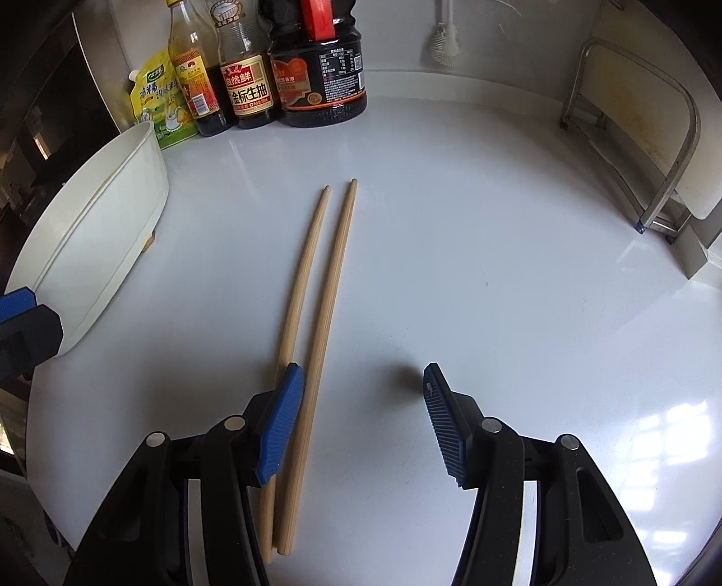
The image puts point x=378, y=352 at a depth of 13.5 centimetres.
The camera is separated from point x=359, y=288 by 15.3 centimetres.
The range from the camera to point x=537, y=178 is 19.5 centimetres.
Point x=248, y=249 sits 17.3 centimetres from the camera.
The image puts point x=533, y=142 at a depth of 22.8 centimetres.
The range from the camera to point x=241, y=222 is 18.7 centimetres.
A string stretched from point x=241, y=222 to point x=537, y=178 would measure 25.6 centimetres.
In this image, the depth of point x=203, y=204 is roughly 20.7 centimetres.
